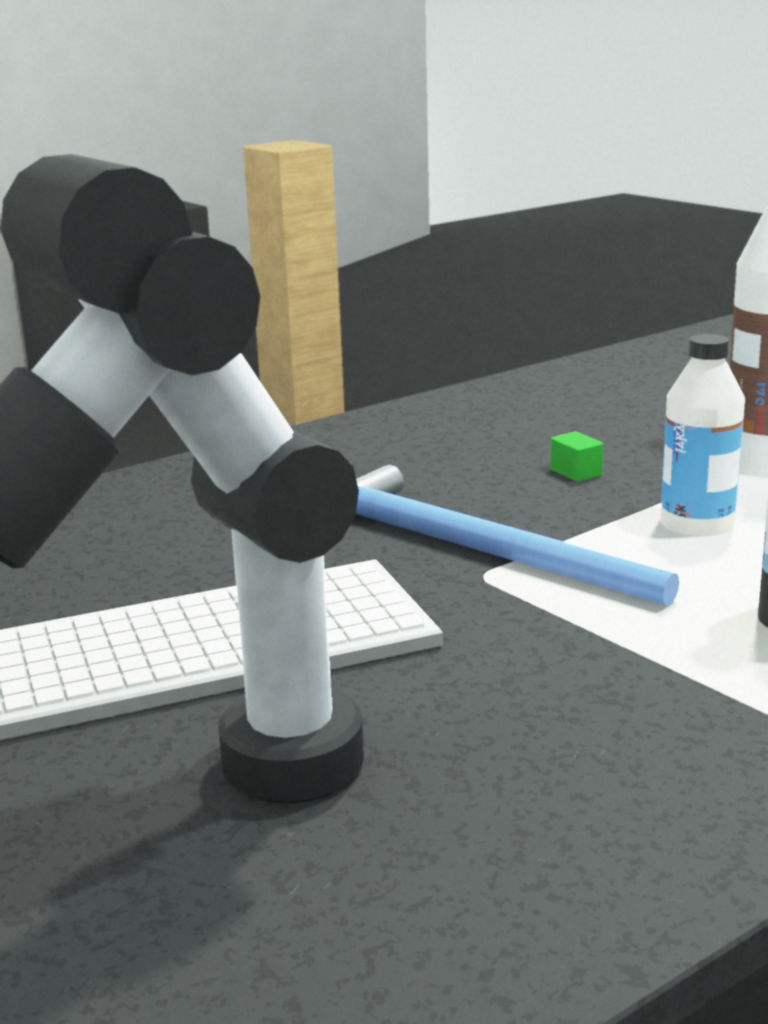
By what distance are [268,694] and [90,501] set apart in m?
0.505

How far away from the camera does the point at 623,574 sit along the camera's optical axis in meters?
0.948

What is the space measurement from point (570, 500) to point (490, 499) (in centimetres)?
7.0

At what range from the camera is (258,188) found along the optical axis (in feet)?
10.850

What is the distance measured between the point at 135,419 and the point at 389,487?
2.652m

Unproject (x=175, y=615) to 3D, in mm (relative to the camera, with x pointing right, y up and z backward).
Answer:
(-148, -74, -920)

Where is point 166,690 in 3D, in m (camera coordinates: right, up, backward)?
(-0.140, -0.115, -0.833)

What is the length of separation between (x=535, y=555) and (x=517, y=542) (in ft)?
0.063

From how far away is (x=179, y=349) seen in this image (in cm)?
59.6

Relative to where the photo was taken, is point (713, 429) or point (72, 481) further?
point (713, 429)

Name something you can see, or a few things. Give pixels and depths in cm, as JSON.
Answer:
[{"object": "block", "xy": [576, 456], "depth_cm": 117.1}]

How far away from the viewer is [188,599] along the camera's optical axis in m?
0.943

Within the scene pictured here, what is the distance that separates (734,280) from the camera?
5.048 meters

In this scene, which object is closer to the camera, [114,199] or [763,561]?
[114,199]

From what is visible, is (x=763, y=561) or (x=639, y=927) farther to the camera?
(x=763, y=561)

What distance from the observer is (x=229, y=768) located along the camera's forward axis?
2.434 ft

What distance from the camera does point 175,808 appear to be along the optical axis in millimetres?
734

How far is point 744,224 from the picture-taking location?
20.085ft
